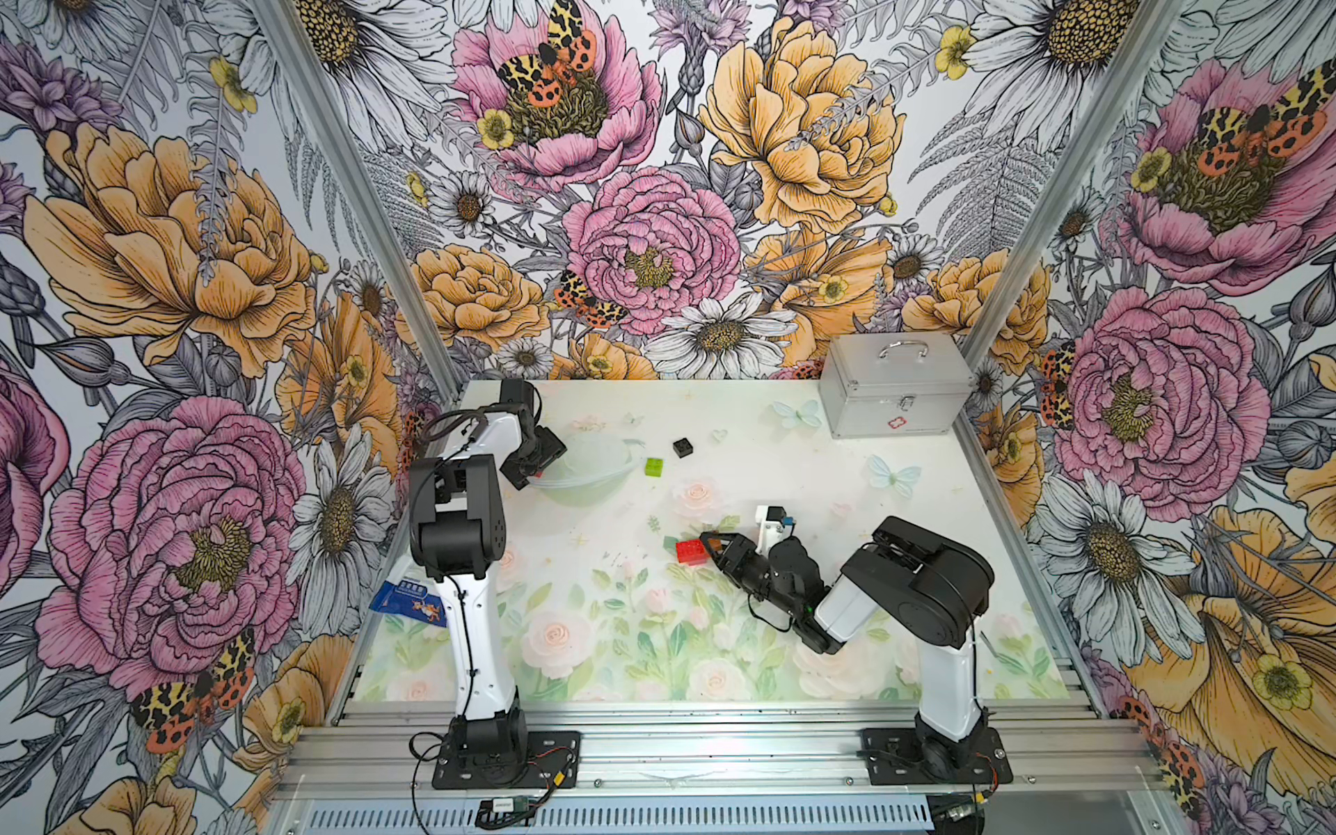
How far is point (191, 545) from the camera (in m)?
0.606
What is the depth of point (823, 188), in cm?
92.7
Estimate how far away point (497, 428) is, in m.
0.735
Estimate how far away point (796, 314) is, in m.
1.129
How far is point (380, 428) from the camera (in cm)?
99.2
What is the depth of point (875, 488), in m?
1.064
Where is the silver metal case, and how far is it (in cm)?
(894, 384), 105.3 cm
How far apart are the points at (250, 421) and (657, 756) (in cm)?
72.3
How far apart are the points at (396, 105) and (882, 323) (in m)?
0.978
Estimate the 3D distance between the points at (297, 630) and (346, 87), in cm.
81.6
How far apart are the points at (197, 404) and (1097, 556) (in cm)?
128.3
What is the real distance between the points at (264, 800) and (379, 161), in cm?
96.9
